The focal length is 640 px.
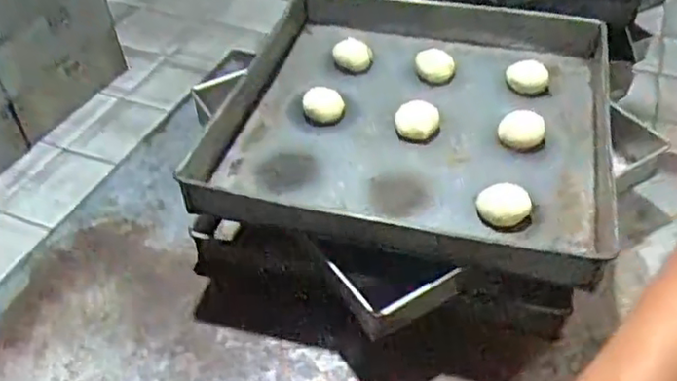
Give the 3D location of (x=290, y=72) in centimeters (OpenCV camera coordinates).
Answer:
(-7.1, -17.5, 95.1)

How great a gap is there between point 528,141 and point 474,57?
0.193 metres

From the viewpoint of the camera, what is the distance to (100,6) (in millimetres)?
2535

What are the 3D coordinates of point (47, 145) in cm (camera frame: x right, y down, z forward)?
(-104.5, -16.2, 234.3)

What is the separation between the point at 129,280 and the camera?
0.816 metres

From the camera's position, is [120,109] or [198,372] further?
[120,109]

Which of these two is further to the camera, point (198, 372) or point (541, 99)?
point (541, 99)

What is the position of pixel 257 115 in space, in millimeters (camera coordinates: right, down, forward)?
(-108, -100, 860)

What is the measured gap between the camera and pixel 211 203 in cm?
69.4

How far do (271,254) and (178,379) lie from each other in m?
0.171

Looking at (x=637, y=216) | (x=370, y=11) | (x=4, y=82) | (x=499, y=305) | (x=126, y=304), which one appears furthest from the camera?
(x=4, y=82)

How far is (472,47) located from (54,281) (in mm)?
660

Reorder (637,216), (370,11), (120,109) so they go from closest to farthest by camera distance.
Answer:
1. (637,216)
2. (370,11)
3. (120,109)

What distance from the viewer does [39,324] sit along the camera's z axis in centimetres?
77.8

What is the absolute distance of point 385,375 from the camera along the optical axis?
0.730 meters

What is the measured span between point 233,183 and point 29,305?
0.291 meters

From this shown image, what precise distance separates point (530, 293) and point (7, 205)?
191.5 cm

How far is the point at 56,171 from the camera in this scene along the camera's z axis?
224.7 centimetres

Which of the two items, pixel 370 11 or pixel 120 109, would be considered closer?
pixel 370 11

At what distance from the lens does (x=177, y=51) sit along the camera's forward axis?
2704 mm

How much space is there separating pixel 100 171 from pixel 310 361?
1.750m

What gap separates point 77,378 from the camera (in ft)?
2.367

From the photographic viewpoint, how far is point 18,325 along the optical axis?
30.59 inches
